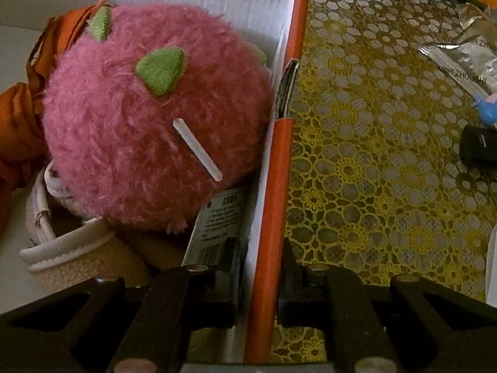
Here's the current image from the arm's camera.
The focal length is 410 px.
Query: Does the pink plush measure wider than 0.05 metres? Write 1 for yes and 0 for no.
Result: 1
Query: To be horizontally centred in the wrist-camera photo, does the pink plush need to move right or left?
Result: Right.
